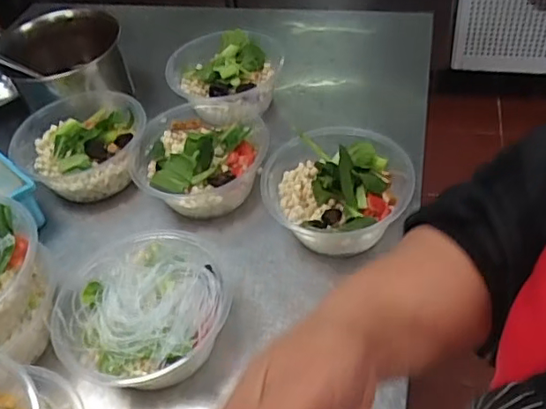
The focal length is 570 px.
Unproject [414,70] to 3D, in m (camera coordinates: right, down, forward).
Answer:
(0.303, -0.288, 1.195)

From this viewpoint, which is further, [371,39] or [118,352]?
[371,39]

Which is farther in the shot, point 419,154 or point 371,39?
point 419,154

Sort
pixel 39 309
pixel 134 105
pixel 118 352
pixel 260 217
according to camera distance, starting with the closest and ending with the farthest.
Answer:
pixel 118 352, pixel 39 309, pixel 260 217, pixel 134 105

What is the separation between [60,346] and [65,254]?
0.19 meters

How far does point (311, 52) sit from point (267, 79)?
1.266 ft

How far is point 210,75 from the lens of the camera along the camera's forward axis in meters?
0.81

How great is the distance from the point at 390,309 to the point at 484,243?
0.08 metres

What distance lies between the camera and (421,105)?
1328 mm

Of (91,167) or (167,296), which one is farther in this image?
(91,167)

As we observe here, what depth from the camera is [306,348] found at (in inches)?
9.62

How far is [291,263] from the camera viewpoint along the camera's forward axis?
0.66 metres

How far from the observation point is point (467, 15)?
168.7cm

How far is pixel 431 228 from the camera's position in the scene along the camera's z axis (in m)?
0.34

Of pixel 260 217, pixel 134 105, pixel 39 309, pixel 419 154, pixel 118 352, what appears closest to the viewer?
pixel 118 352

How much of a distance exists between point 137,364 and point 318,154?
0.31 metres

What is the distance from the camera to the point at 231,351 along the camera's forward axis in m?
0.59

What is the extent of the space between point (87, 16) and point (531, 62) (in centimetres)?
143.6

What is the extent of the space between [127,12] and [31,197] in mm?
521

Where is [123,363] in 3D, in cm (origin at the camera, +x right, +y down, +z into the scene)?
(-13.5, 14.5, 54.5)

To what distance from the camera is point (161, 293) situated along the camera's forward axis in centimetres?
57.1

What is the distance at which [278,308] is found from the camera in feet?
2.04

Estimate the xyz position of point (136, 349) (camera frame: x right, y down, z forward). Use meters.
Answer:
(-0.124, 0.132, 0.546)
